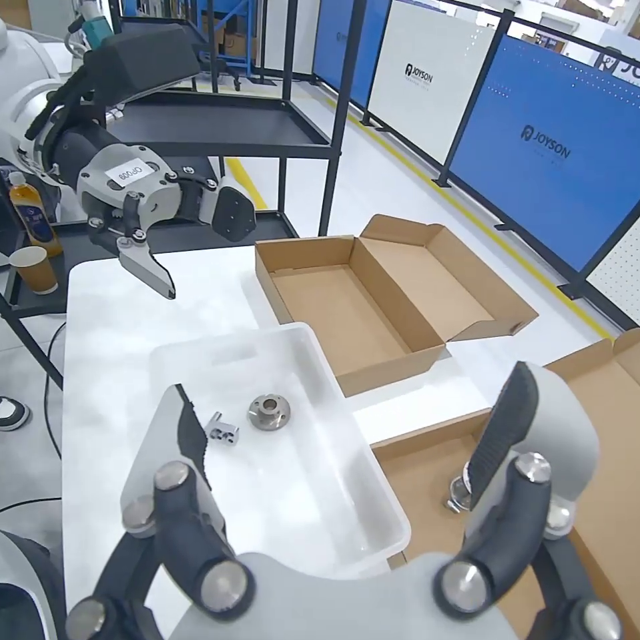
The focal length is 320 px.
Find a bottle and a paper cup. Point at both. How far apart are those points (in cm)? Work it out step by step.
Bottle: at (33, 219), depth ≈ 74.0 cm
Paper cup: at (39, 270), depth ≈ 69.5 cm
Difference in the image plane ≈ 16.1 cm
Depth difference = 74.0 - 69.5 = 4.5 cm
Distance = √(difference in the image plane² + depth difference²) = √(16.1² + 4.5²) = 16.7 cm
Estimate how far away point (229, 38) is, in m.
3.276
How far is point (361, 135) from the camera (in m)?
2.882
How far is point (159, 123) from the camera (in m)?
0.631
